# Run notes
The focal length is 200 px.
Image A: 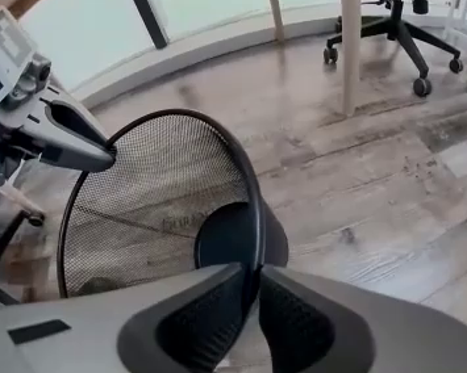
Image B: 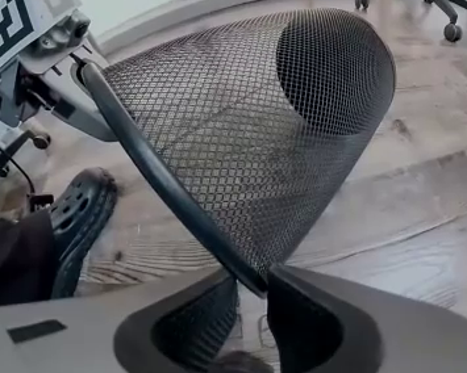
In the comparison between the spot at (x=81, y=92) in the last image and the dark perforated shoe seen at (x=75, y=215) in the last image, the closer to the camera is the spot at (x=81, y=92) in the last image.
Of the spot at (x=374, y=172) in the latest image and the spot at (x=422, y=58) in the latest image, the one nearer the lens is the spot at (x=374, y=172) in the latest image.
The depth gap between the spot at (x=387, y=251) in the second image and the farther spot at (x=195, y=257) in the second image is 2.6 inches.
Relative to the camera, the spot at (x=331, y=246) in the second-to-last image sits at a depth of 14.5 inches.
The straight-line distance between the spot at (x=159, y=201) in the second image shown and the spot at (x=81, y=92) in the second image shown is 8.4 inches.
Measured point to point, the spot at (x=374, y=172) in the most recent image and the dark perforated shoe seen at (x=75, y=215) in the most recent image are 18.9 inches apart.
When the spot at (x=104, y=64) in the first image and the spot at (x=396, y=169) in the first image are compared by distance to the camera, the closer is the spot at (x=396, y=169) in the first image.
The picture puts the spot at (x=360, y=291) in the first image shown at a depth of 2.8 inches.
